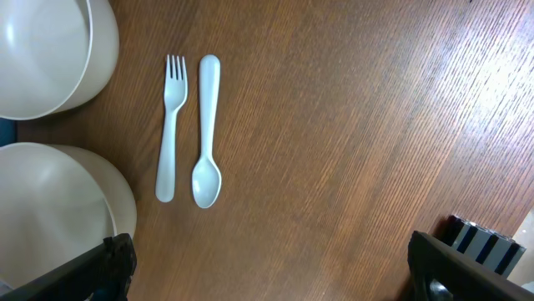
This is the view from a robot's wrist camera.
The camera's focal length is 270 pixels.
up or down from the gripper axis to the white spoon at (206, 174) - down
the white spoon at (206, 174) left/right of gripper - left
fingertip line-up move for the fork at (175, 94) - left by 9.6 cm; up by 0.4 cm
